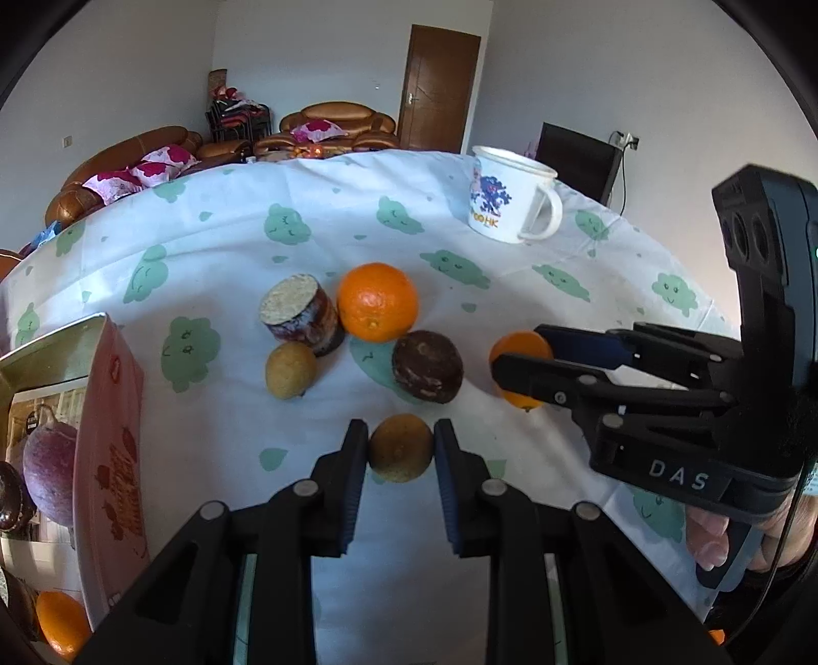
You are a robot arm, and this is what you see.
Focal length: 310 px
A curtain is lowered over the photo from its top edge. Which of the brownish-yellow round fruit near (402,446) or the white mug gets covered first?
The white mug
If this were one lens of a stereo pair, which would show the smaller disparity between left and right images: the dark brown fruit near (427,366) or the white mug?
The white mug
